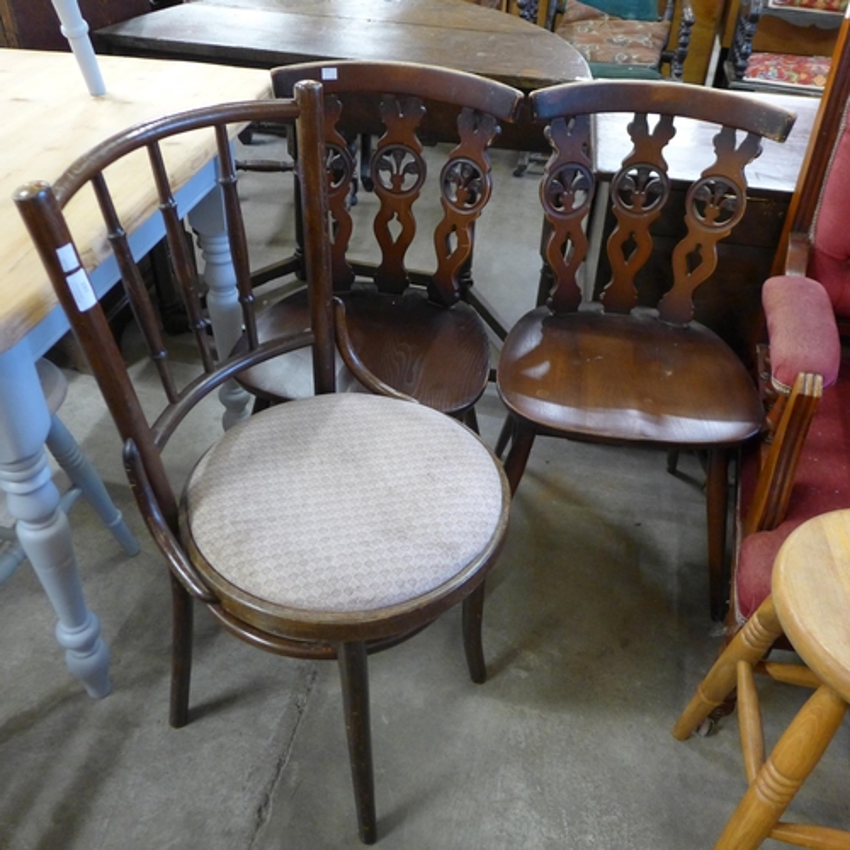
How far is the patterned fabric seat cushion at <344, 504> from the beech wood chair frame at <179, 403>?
About 0.8 feet

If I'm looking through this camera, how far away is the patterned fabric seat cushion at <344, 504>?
About 4.5 feet

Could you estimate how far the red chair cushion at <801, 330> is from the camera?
About 4.9 feet

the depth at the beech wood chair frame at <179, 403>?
About 4.7 feet

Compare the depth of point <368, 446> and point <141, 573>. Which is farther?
Point <141, 573>

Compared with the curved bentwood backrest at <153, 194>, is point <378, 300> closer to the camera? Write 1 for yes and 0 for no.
0

